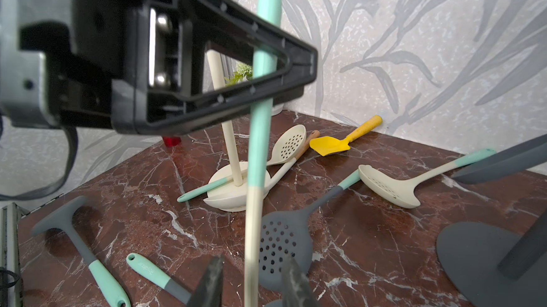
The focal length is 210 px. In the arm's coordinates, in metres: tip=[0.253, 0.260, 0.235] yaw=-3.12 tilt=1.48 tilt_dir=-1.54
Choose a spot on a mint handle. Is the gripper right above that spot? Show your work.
Mint handle: pixel (114, 294)
Spot straight below the gripper: below the image
Error right in the image ≈ -0.231 m
Error up in the image ≈ 0.096 m
Image right, in the arm's axes = (cos(yaw), sin(yaw)) = (cos(-3.12), sin(-3.12)) = (-1.000, -0.022)
Image up, in the arm's axes = (-sin(yaw), cos(yaw)) = (0.022, -1.000)
Move = error right · image right + error up · image up = -0.231 · (-1.000, -0.022) + 0.096 · (0.022, -1.000) = (0.233, -0.091) m
Target = tip + move = (0.253, 0.260) + (0.233, -0.091) = (0.486, 0.169) m
Length of the move = √(0.233² + (-0.091)²) = 0.250 m
Lined up (within 0.02 m)? 0.250 ≥ 0.02, so no
